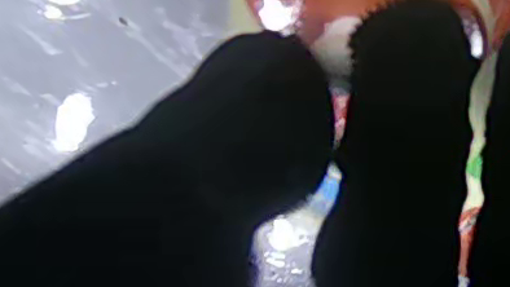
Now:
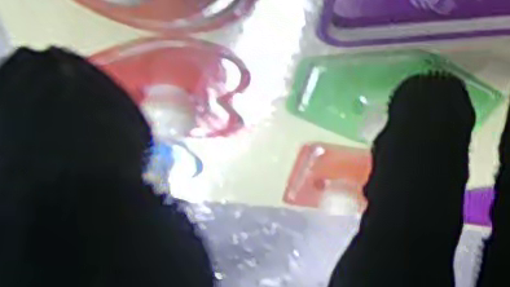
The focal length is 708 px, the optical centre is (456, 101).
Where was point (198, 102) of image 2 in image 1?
hidden
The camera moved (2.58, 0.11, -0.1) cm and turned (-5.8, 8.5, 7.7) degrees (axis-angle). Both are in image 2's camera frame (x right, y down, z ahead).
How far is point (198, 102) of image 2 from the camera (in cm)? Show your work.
Same point in image 1: hidden, so can't triangulate
Estimated depth ≈ 18.5 cm
